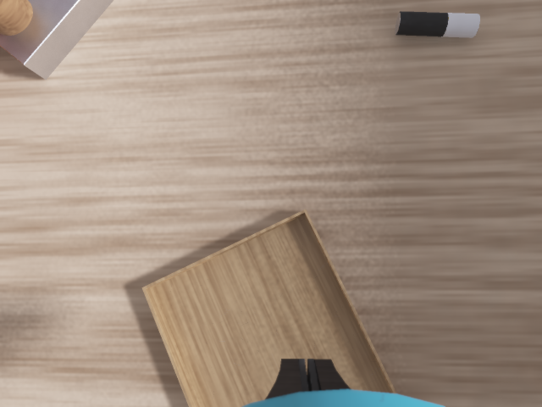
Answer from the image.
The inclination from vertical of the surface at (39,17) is 90 deg.
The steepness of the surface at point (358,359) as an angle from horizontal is 0 deg.
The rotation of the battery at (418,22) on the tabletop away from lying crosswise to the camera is 6 deg.
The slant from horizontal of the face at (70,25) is 90 deg.
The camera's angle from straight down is 9 deg.
